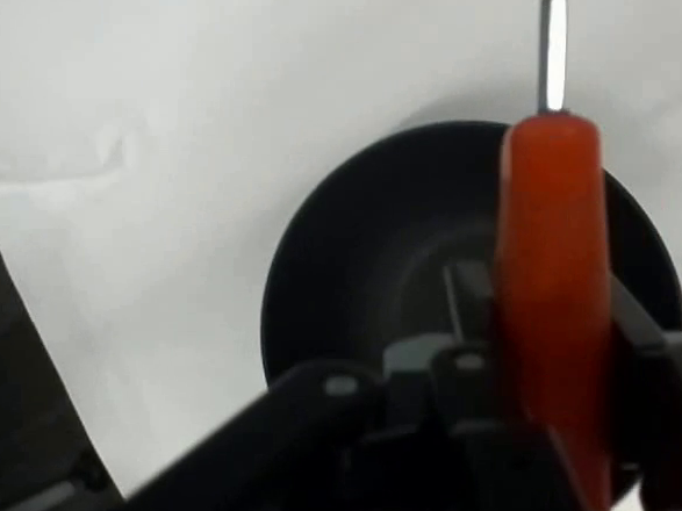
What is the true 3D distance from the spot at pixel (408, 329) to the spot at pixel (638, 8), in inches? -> Approx. 7.0 inches.
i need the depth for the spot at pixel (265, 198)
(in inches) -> Approx. 17.1 inches.
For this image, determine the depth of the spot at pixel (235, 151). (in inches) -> Approx. 17.4 inches.
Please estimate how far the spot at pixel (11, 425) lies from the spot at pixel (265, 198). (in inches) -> Approx. 55.0 inches.
